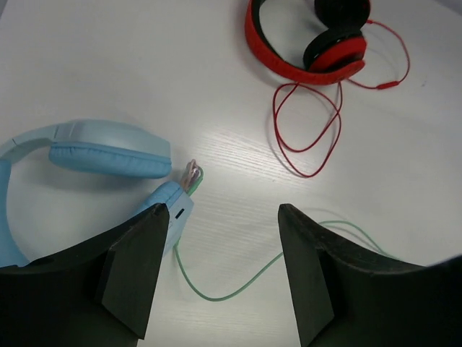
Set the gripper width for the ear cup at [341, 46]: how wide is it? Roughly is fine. The ear cup at [341, 46]: about 2 inches.
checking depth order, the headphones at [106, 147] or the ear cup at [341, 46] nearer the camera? Should be the headphones.
